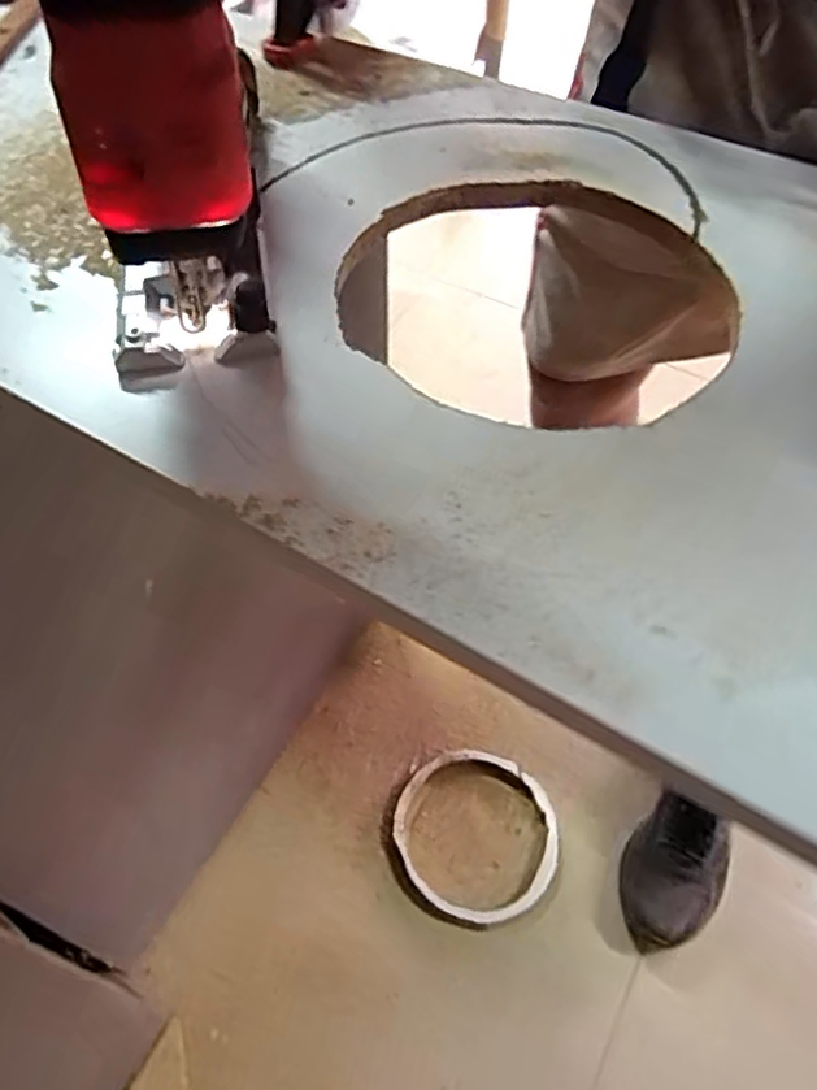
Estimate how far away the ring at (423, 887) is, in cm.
98.5
